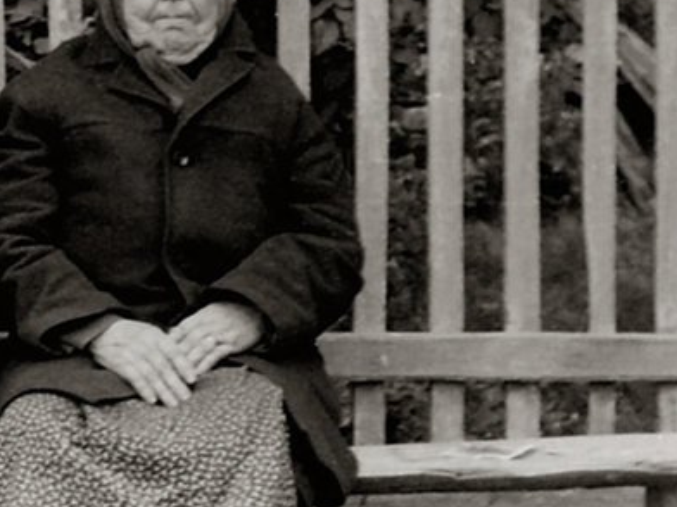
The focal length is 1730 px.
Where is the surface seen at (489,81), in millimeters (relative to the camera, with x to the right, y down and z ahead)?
(403, -462, 4661)

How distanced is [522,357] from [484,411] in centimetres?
76

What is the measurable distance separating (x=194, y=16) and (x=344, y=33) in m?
0.59

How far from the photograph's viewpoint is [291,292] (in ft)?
10.2

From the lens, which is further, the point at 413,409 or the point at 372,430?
the point at 413,409

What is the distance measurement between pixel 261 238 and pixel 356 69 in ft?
1.46

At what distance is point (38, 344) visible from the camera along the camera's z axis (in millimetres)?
3038

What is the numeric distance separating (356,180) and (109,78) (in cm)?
55

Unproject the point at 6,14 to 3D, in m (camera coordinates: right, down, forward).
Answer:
(-0.70, -0.51, 3.60)

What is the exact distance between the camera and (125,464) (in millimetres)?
2878

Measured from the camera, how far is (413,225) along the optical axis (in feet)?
14.7

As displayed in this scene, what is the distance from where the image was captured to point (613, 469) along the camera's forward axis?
3336 mm

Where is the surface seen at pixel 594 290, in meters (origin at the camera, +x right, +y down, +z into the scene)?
(0.51, 0.07, 3.50)

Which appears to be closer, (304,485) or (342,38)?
(304,485)

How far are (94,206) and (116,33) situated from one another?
0.33m

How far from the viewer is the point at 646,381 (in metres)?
3.51

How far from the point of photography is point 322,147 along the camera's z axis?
10.7 ft

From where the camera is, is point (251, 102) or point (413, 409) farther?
point (413, 409)

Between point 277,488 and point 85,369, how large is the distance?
399mm

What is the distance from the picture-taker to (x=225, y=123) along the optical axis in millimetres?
3202

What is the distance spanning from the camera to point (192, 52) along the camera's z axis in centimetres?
325
